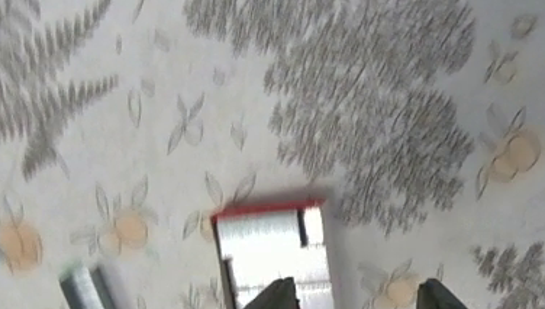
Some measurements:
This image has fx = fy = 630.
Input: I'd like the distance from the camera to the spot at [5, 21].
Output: 22.3 cm.
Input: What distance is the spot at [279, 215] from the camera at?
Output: 20.8 cm.
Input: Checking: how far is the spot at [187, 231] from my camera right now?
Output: 21.7 cm.
